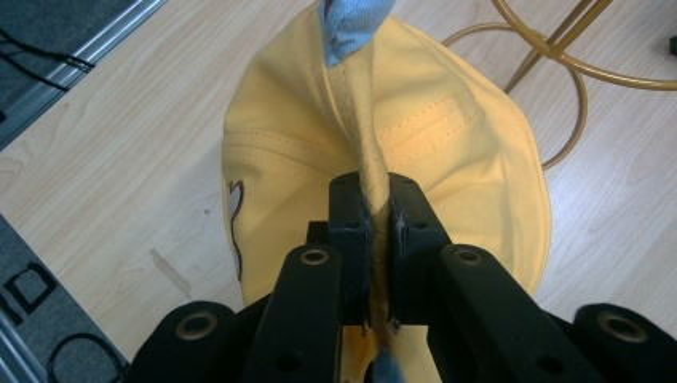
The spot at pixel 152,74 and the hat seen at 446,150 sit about 34.2 cm from each other.
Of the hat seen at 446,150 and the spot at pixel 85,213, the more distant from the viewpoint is the spot at pixel 85,213.
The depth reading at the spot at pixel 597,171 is 32.2 cm.
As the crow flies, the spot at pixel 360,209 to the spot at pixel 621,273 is 33.6 cm.
